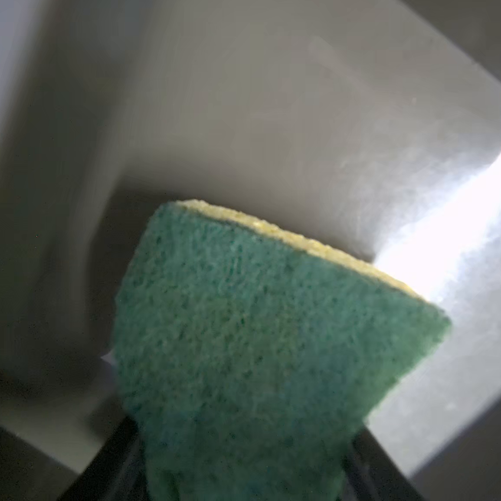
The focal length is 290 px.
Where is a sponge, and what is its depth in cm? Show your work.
Pixel: (268, 335)
Edge pixels: (115, 319), (362, 425)
Apparent span = sqrt((362 - 115)**2 + (425 - 319)**2) = 269 px
True span ~ 6.1 cm
Depth = focal length * true span / apparent span = 290 * 6.1 / 269 = 6.6 cm
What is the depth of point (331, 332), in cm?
6.3
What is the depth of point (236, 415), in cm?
6.7
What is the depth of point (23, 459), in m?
0.12
